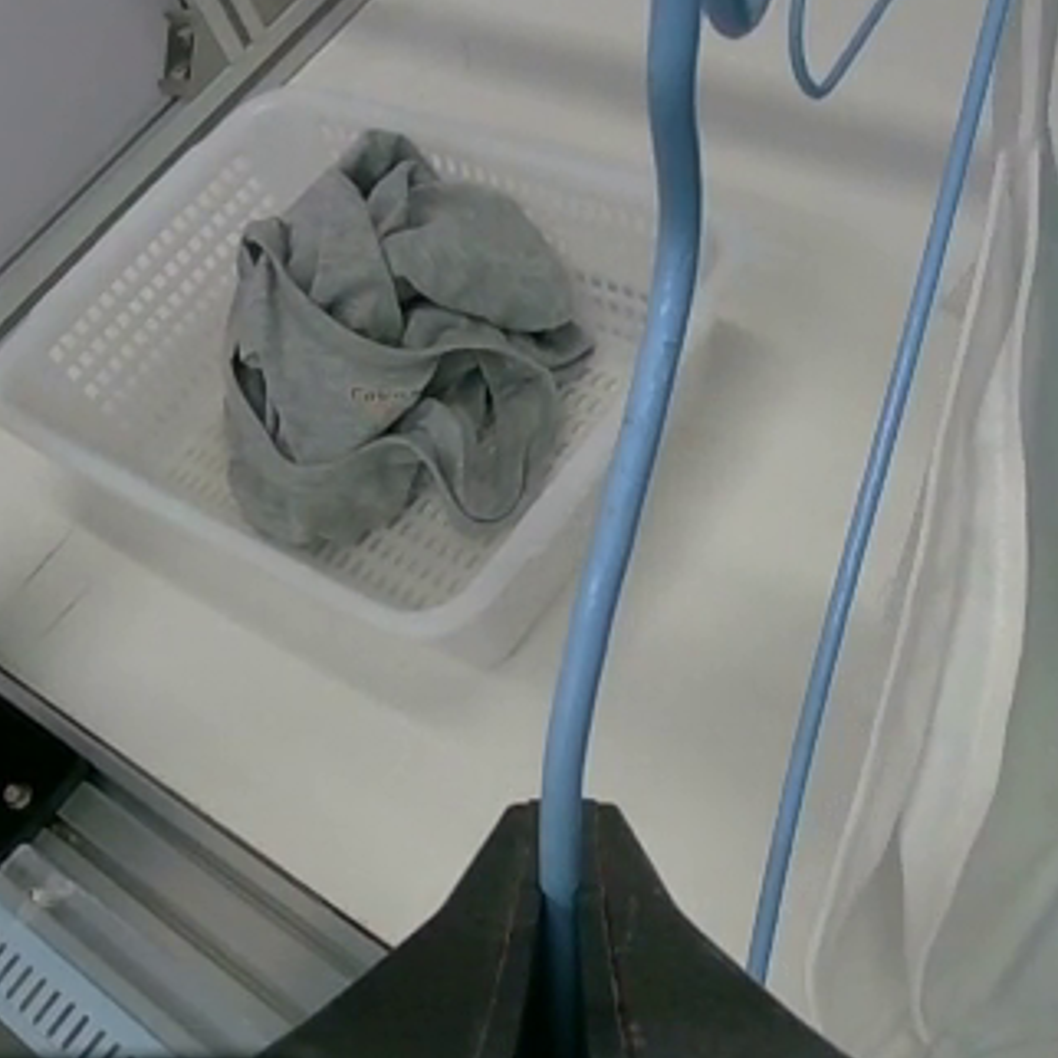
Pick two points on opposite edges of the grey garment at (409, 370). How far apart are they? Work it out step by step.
Physical span ≈ 19.2 cm
Opposite edges: (409, 142), (409, 501)
Apparent span = 501 - 142 = 359 px
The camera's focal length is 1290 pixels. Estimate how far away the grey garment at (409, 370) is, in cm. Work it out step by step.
Depth = focal length * physical span / apparent span = 1290 * 19.2 / 359 = 69.0 cm
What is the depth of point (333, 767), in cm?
62.1
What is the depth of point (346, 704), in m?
0.637
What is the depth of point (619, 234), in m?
0.638
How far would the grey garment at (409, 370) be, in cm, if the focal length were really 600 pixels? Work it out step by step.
Depth = focal length * physical span / apparent span = 600 * 19.2 / 359 = 32.1 cm
